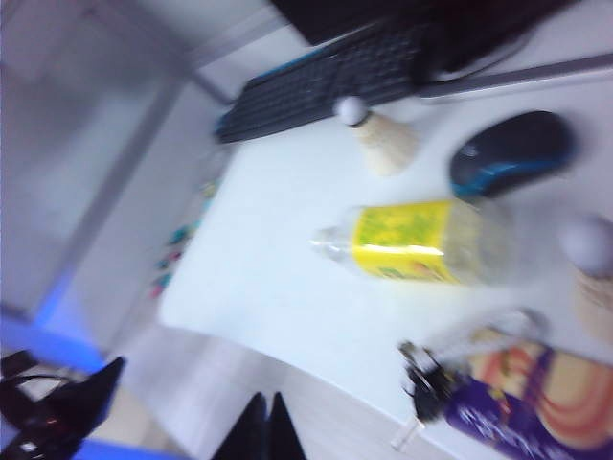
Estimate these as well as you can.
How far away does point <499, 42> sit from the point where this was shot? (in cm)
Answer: 42.1 cm
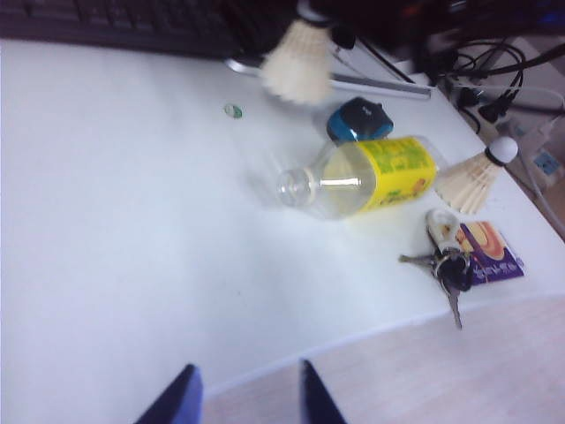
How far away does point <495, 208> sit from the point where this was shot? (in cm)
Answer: 48.4 cm
